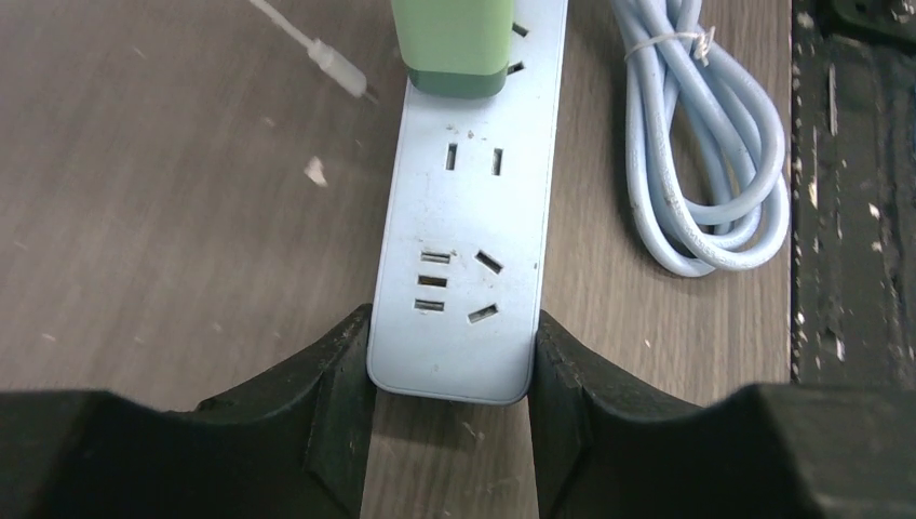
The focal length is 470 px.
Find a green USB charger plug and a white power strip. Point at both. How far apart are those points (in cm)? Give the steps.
Green USB charger plug: at (453, 31), depth ≈ 10.5 cm
White power strip: at (456, 310), depth ≈ 12.3 cm
Gap across the image ≈ 6.5 cm
Depth gap = 12.3 − 10.5 = 1.8 cm
Total distance = √(gap across the image² + depth gap²) = √(6.5² + 1.8²) = 6.7 cm
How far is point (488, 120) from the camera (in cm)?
13.5
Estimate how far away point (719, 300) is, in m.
0.18
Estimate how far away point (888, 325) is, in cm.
18.6
